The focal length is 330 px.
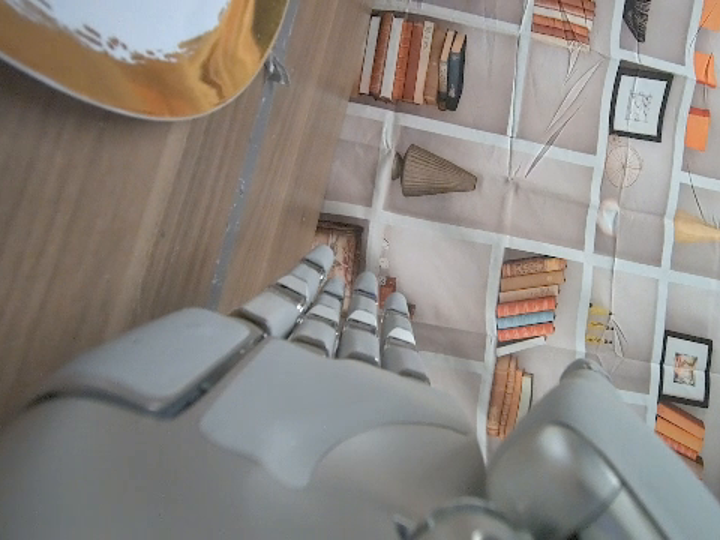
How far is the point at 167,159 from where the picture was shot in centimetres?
17.4

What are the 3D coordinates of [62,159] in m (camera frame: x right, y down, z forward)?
(-0.096, -0.033, 0.125)

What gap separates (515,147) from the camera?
528 millimetres

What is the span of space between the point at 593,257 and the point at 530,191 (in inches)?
5.86

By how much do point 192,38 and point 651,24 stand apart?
74.4 centimetres

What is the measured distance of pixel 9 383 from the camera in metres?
0.13

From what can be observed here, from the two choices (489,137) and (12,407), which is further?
(489,137)

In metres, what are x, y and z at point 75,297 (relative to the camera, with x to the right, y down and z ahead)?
(-0.106, 0.010, 0.142)

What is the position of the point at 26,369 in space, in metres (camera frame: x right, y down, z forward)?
(-0.112, 0.032, 0.130)

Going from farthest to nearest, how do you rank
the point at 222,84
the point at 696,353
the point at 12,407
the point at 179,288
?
the point at 696,353 → the point at 179,288 → the point at 222,84 → the point at 12,407

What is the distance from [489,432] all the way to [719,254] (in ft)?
1.63

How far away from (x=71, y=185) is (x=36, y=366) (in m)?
0.06

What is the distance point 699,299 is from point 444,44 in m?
0.59

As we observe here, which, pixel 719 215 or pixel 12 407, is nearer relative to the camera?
pixel 12 407

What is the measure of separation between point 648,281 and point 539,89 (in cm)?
35.5

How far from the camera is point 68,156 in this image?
12.7 cm

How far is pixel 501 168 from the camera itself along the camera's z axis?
1.730ft

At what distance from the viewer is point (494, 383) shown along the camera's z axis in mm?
503

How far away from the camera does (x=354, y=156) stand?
0.54m

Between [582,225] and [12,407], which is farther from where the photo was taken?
[582,225]

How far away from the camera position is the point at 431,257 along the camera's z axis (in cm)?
52.4

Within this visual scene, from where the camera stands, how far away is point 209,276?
23.8 cm

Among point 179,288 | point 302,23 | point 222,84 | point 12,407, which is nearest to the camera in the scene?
point 12,407
